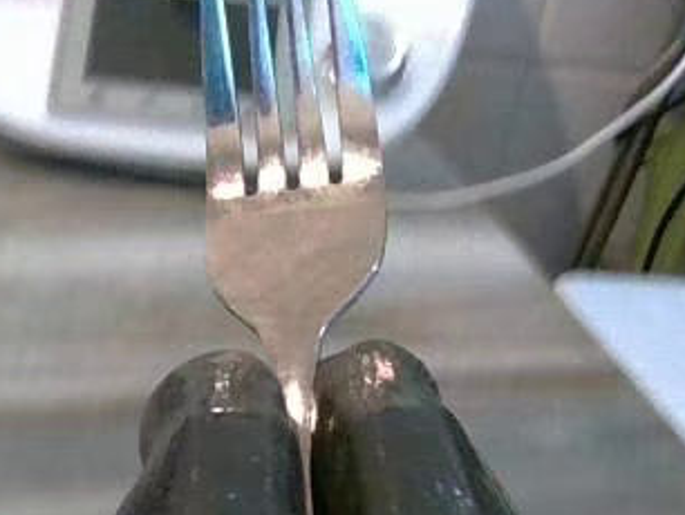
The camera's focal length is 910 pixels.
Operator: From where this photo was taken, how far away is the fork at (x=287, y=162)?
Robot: ~124 mm
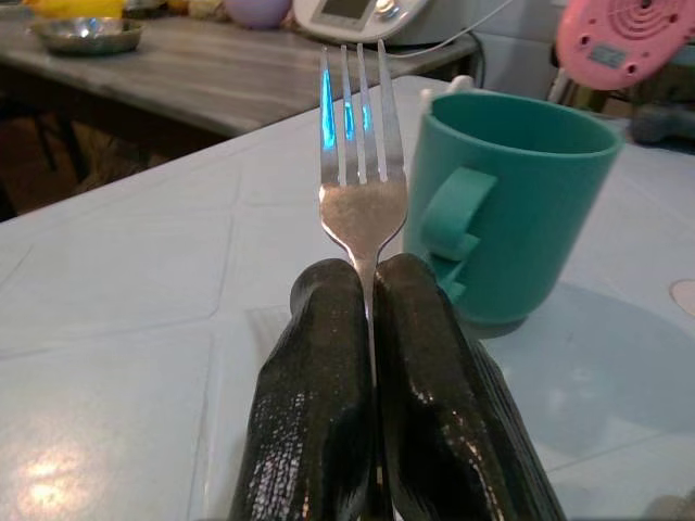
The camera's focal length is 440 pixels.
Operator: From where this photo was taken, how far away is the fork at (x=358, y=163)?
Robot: ~131 mm
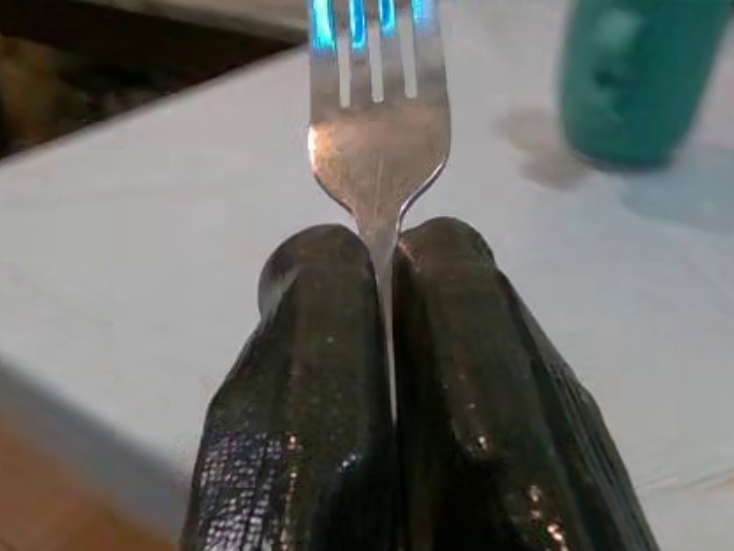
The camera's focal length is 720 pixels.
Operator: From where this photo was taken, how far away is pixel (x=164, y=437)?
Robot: ~213 mm
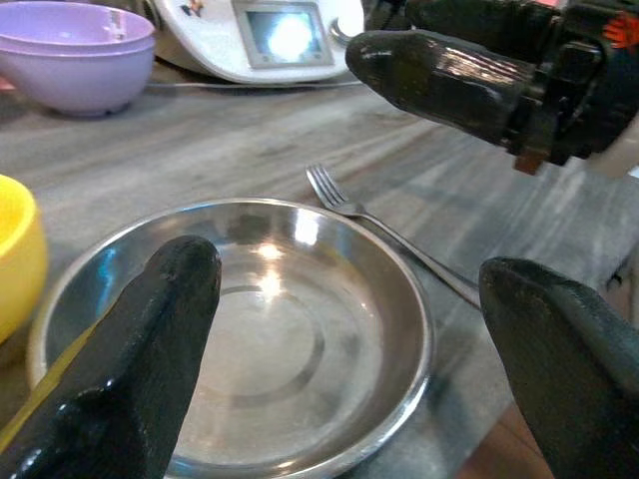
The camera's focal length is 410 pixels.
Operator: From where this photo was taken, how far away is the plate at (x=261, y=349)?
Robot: ~194 mm
